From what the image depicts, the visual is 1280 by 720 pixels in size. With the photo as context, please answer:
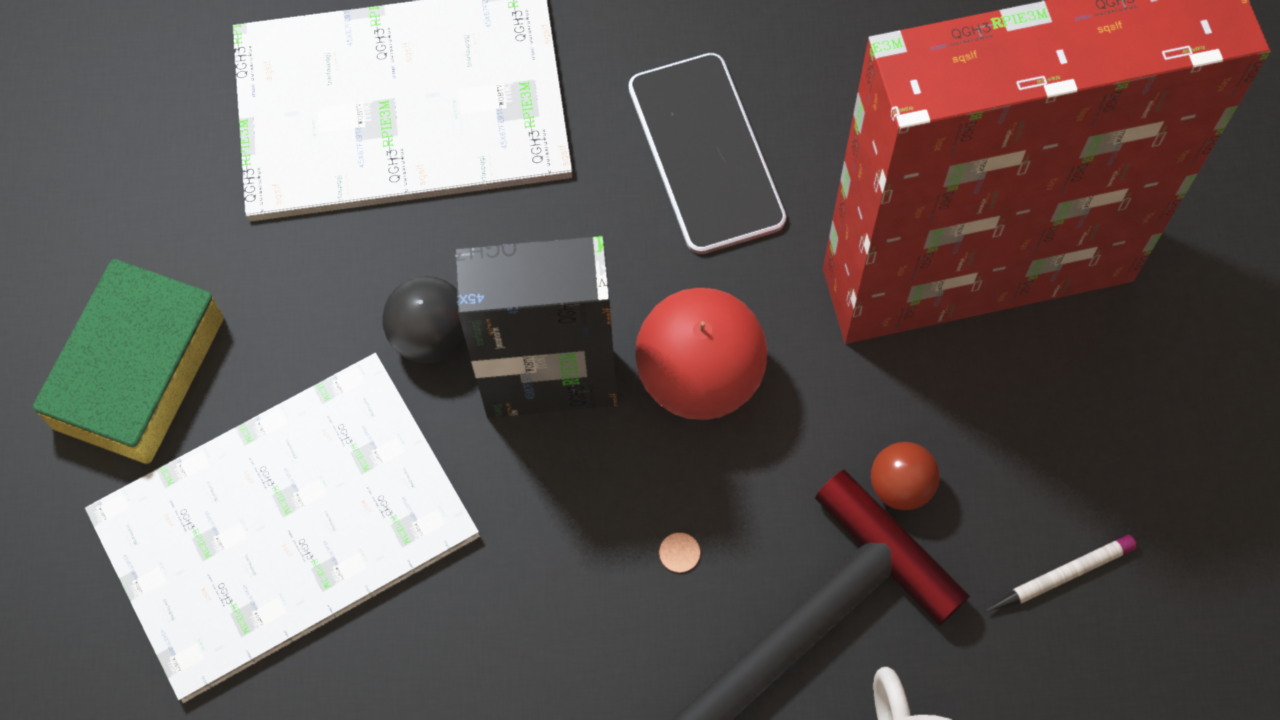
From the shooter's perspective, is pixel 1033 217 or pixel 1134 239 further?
pixel 1134 239

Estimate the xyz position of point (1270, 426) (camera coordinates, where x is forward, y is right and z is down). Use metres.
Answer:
(1.129, 0.409, 0.043)

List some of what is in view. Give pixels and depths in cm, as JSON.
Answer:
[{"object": "book", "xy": [280, 526], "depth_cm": 110.1}, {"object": "phone", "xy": [706, 153], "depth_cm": 120.1}]

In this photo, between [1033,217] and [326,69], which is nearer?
[1033,217]

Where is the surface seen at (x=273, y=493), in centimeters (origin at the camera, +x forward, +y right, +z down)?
(111.0, -23.4, 8.5)

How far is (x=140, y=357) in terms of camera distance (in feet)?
3.662

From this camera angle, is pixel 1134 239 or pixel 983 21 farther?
pixel 1134 239

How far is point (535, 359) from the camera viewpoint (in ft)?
3.455

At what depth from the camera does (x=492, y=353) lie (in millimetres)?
1038

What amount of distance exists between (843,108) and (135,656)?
1.963 feet

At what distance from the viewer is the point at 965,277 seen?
3.592 ft

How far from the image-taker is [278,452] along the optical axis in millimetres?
1120

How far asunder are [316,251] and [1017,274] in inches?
18.41

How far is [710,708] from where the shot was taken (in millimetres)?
1040

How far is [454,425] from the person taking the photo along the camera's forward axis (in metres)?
1.137

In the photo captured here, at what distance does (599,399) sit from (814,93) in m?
0.279

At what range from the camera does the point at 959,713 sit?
1062mm

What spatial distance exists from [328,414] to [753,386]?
276mm
